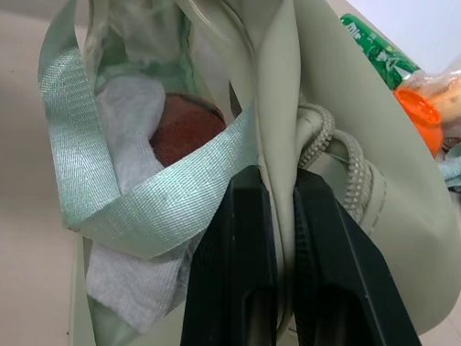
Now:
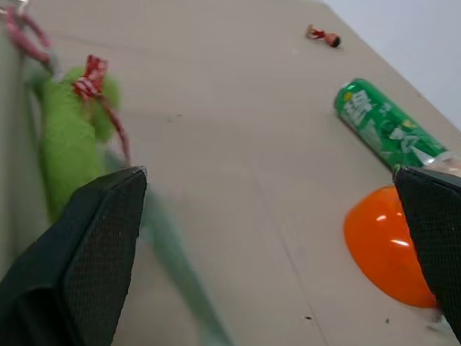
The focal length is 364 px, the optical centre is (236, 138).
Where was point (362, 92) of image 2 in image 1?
[352, 24]
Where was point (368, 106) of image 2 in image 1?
[357, 35]
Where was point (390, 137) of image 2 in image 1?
[376, 59]
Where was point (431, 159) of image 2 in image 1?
[409, 75]
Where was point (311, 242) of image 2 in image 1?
hidden
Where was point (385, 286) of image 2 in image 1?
hidden
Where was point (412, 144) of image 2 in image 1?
[394, 63]
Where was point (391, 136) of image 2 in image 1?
[377, 59]
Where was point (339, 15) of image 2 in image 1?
out of view
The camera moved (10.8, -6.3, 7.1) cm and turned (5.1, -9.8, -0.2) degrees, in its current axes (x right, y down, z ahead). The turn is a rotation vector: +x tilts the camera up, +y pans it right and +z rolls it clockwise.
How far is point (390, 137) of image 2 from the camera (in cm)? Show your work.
In image 1: (376, 59)
Lens distortion: small
Corrected for the turn = (376, 59) rotated by (-5.1, 9.8, 0.2) degrees = (451, 88)
Disparity in x = 451 - 390 = 61 px
Pixels from centre = 451 - 236 = 215 px
Depth = (focal length × move right - pixels from centre × move ahead) / disparity = (364 × 10.8 - 215 × 7.1) / 61 = (3931.2 - 1526.5) / 61 = 2404.7 / 61 = 39.4 cm
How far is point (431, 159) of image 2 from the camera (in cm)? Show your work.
In image 1: (409, 75)
Lens distortion: small
Corrected for the turn = (409, 75) rotated by (-5.1, 9.8, 0.2) degrees = (490, 104)
Disparity in x = 490 - 431 = 59 px
Pixels from centre = 490 - 236 = 254 px
Depth = (focal length × move right - pixels from centre × move ahead) / disparity = (364 × 10.8 - 254 × 7.1) / 59 = (3931.2 - 1803.4) / 59 = 2127.8 / 59 = 36.1 cm
